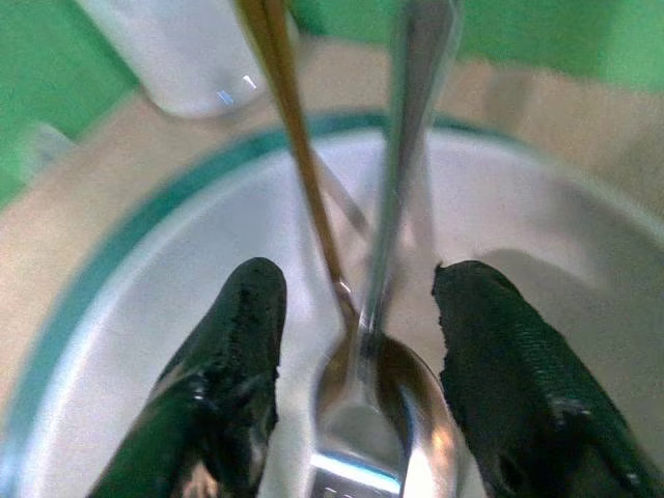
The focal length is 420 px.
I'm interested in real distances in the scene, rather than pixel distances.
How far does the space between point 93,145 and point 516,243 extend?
29.8 cm

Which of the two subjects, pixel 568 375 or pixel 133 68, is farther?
pixel 133 68

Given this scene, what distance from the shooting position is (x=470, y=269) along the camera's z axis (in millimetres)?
92

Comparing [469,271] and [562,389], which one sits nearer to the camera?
[562,389]

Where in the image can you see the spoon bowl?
(365, 415)

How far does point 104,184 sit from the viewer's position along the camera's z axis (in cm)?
27.4

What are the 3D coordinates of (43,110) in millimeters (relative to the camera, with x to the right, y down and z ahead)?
(-194, -92, 281)

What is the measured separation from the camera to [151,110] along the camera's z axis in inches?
11.79

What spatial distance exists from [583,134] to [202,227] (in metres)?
0.163

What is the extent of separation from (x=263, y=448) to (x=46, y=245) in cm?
25.5

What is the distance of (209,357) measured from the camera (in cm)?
6.5

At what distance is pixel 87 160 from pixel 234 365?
28.8cm

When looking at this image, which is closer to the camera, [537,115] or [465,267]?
[465,267]

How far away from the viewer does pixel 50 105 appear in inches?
11.12

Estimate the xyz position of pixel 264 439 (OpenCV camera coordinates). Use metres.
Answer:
(-0.011, 0.032, 0.070)

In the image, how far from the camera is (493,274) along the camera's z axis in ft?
0.287

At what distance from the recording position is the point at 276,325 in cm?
8.1

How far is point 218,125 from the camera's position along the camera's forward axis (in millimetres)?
270
